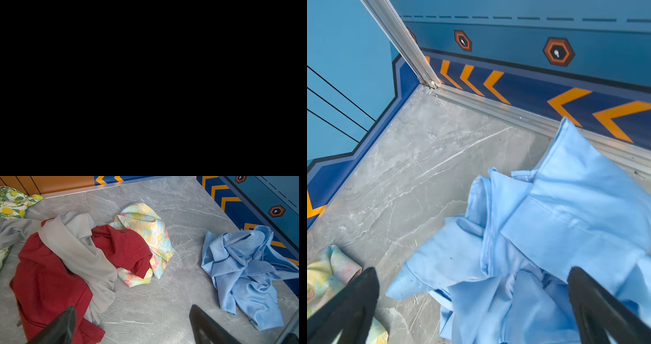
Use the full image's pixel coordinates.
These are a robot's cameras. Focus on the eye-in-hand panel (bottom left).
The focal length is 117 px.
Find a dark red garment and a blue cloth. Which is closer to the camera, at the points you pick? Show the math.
Dark red garment: pixel (52, 278), depth ≈ 21.4 cm
Blue cloth: pixel (247, 266), depth ≈ 36.1 cm
Depths: 21.4 < 36.1
Closer to the camera: dark red garment
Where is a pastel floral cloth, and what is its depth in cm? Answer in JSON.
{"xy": [149, 233], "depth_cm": 31.8}
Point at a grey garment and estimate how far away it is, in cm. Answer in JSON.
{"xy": [79, 251], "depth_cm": 23.4}
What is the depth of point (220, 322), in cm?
35.1
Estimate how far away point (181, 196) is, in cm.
56.1
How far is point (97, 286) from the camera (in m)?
0.26
